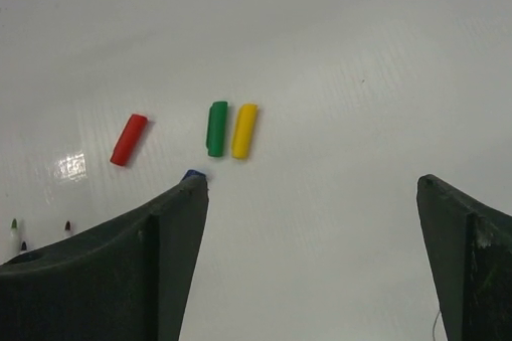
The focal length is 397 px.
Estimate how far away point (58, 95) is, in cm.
31.7
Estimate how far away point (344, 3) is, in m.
0.315
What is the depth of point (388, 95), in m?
0.299
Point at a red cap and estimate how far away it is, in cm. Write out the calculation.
Pixel: (129, 140)
Edge pixels: (116, 164), (141, 114)
Size in the image = √((141 − 116)² + (164 − 114)²) = 56 px
True size ≈ 4.1 cm
Distance = focal length × true size / size in the image = 397 × 4.1 / 56 = 29.1 cm
